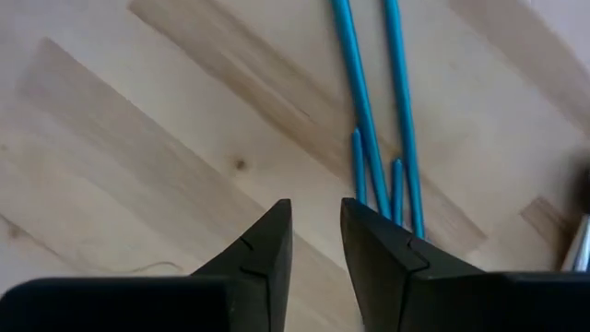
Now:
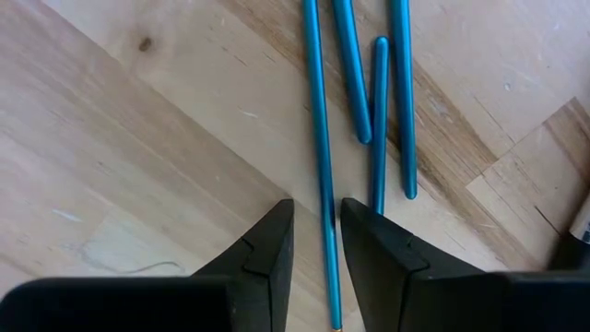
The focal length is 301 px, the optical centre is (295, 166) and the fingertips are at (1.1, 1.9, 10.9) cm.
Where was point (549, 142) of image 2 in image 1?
[528, 227]
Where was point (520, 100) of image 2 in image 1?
[500, 198]
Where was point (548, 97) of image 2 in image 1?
[521, 195]
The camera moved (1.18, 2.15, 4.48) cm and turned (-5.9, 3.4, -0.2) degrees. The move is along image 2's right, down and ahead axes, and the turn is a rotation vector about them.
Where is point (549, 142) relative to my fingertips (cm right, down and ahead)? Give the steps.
Same point in image 1: (528, 227)
Lens distortion: small
Without the rotation = (528, 227) rotated by (5.9, -3.4, 0.2) degrees = (497, 194)
Shift in x = 497 − 549 = -52 px
Pixels from centre = 497 − 295 = 202 px
Depth = (focal length × move right − pixels from centre × move ahead) / shift = (301 × 1.18 − 202 × 4.48) / (-52) = (355.18 − 904.96) / (-52) = -549.78 / (-52) = 10.6 cm
Right of the camera ≈ 9.1 cm
Down from the camera ≈ -0.9 cm
Offset = (right, down, depth) − fingertips = (9.1, -0.9, 10.6) − (1.1, 1.9, 10.9) = (8.0, -2.8, -0.3) cm
Between the fingers? no
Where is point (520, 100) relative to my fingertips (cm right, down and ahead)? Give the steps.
Same point in image 1: (500, 198)
Lens distortion: small
Without the rotation = (500, 198) rotated by (5.9, -3.4, 0.2) degrees = (474, 167)
Shift in y = 167 − 100 = 67 px
Pixels from centre = 167 − 166 = 1 px
Depth = (focal length × move down − pixels from centre × move ahead) / shift = (301 × 2.15 − 1 × 4.48) / 67 = (647.15 − 4.48) / 67 = 642.67 / 67 = 9.6 cm
Right of the camera = (x − centre x) × depth / focal length = (520 − 295) × 9.6 / 301 = 7.2 cm
Down from the camera = (y − centre y) × depth / focal length = (100 − 166) × 9.6 / 301 = -2.1 cm
Offset = (right, down, depth) − fingertips = (7.2, -2.1, 9.6) − (1.1, 1.9, 10.9) = (6.1, -4.0, -1.3) cm
Between the fingers? no
